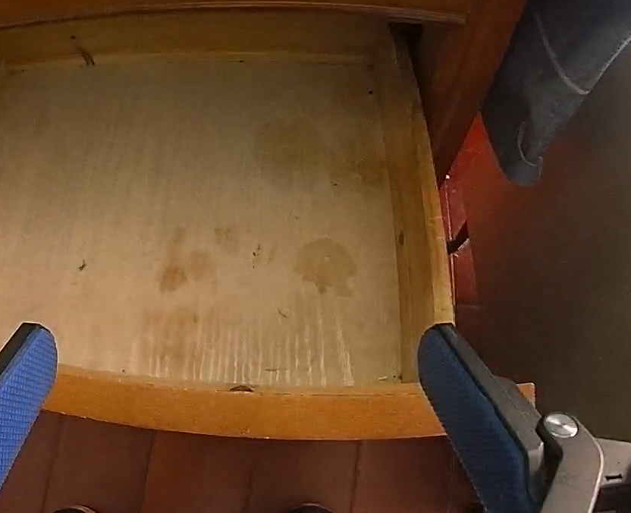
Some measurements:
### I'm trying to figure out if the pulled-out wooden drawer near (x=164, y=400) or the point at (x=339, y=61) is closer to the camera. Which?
the pulled-out wooden drawer near (x=164, y=400)

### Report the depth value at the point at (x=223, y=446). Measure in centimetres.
47.7 centimetres

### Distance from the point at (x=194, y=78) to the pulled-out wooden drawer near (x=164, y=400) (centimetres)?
29.1 centimetres

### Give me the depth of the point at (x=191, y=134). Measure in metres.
0.330 metres

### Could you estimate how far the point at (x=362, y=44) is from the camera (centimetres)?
35.4 centimetres

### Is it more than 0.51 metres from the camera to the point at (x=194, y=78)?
nope

